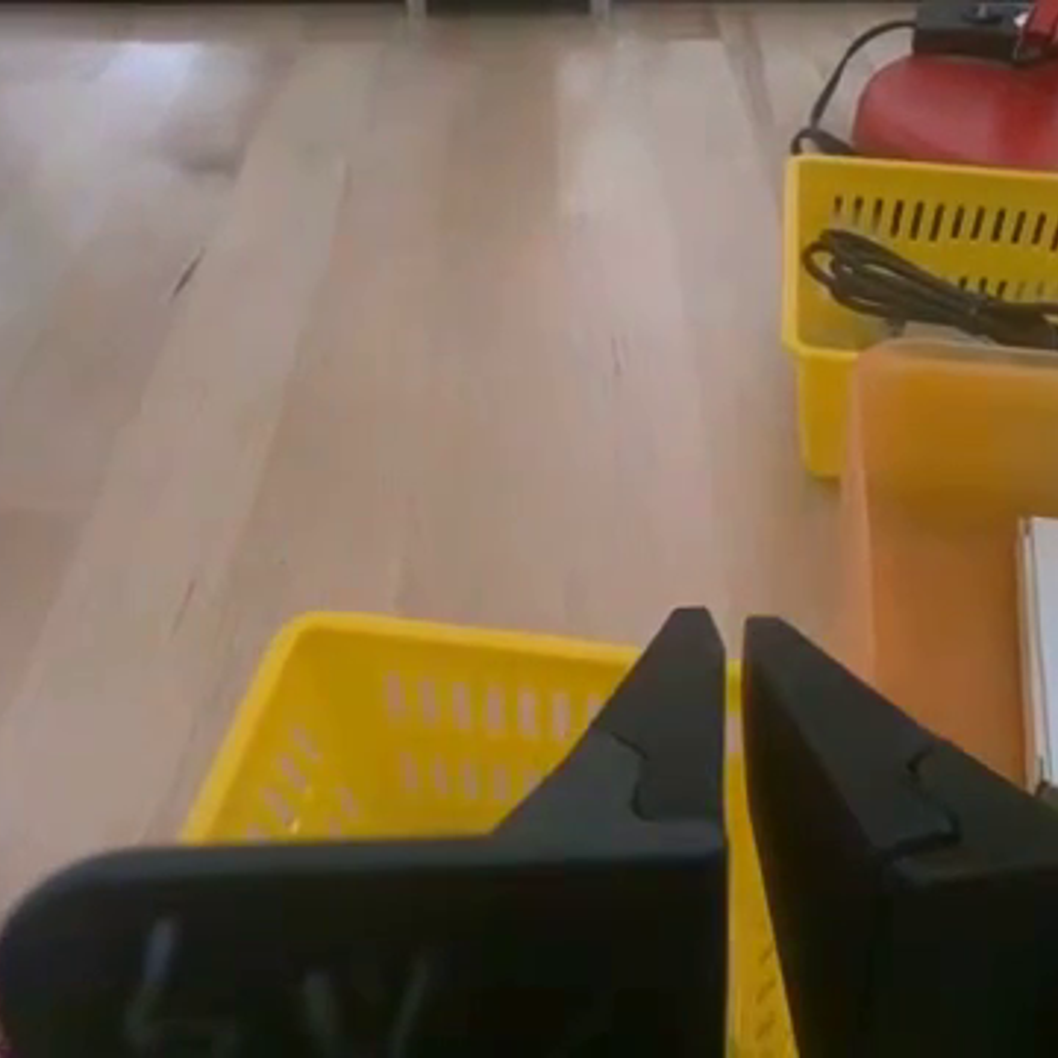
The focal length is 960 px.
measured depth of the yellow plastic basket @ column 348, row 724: 200 millimeters.
